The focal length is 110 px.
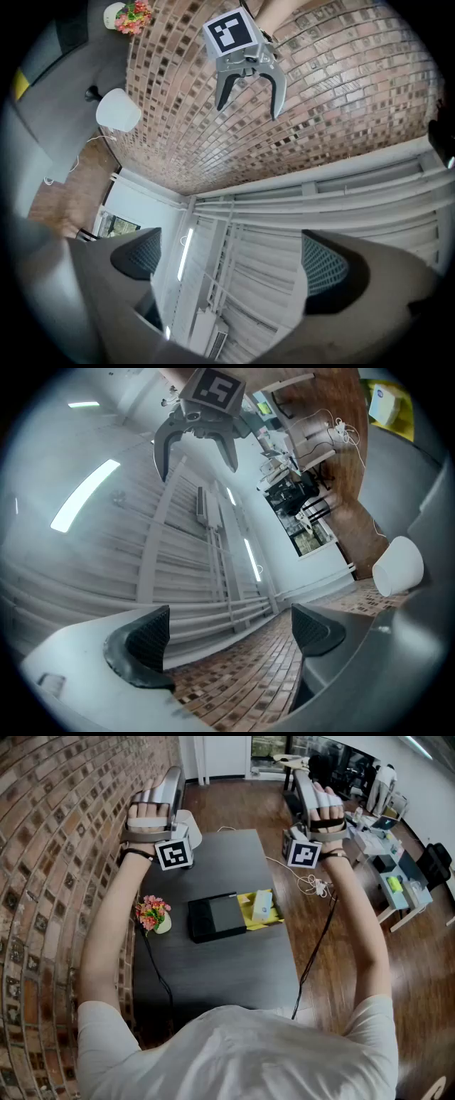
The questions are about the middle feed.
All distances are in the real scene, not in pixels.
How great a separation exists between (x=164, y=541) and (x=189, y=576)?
28.19 inches

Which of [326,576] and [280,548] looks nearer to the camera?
[326,576]

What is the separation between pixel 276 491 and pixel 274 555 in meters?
2.876

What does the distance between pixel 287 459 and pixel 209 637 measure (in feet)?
9.486

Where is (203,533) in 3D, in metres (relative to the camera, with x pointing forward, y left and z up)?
(2.506, 0.640, 0.425)

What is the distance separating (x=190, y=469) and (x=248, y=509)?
324.0 centimetres

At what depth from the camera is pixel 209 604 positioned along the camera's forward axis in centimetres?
128.7

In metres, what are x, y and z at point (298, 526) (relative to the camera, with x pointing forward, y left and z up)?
(3.616, -2.606, 0.917)

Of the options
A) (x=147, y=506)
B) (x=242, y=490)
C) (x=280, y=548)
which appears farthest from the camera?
(x=242, y=490)

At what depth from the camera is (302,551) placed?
10.785ft

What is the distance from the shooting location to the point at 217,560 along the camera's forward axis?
211.8 cm

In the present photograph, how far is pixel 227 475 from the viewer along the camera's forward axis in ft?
13.907

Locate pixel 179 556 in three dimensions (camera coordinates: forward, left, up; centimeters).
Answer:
(173.8, 87.5, -10.0)

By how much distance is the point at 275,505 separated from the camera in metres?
4.539

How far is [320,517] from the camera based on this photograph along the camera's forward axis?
238.9 cm

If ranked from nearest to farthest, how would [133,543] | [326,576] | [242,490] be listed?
[133,543] < [326,576] < [242,490]

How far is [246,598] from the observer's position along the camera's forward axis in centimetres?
268.6

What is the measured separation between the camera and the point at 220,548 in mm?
2099

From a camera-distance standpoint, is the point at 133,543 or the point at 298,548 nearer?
the point at 133,543

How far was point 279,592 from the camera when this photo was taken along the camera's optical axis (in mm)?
3256

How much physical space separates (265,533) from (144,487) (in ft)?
13.749

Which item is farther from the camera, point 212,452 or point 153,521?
point 212,452

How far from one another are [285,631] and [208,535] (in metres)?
2.258
